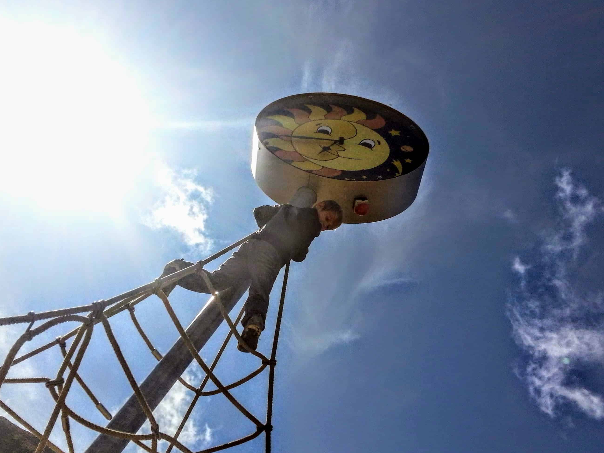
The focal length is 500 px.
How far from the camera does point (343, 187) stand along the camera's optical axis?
750cm

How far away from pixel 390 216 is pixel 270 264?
310cm

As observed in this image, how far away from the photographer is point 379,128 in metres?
8.75

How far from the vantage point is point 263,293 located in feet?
17.3

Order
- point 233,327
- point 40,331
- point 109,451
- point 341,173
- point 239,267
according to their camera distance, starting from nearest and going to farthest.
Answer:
point 40,331 < point 109,451 < point 233,327 < point 239,267 < point 341,173

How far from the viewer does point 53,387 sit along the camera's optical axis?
175 inches

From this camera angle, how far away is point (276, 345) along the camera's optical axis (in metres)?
5.21

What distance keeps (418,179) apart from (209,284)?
4.32 meters

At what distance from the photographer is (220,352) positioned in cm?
622

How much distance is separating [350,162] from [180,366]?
14.6 ft

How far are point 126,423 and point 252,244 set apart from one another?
2.38m

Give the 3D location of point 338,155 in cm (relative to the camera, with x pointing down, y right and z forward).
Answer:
(-116, 60, 813)

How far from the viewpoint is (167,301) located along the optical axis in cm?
445

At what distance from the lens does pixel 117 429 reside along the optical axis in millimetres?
4139

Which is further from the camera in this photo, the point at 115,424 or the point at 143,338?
the point at 143,338

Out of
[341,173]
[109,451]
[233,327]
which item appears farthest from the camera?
[341,173]

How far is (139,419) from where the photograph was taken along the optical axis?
4216 mm

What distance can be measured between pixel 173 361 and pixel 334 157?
450 cm

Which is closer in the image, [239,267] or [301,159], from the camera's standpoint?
[239,267]

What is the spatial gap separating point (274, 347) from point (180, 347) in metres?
0.96

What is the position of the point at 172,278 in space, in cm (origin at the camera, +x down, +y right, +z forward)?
(49, -122, 468)

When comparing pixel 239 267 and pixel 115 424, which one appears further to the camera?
pixel 239 267

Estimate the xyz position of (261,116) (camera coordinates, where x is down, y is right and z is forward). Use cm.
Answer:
(-182, -66, 831)
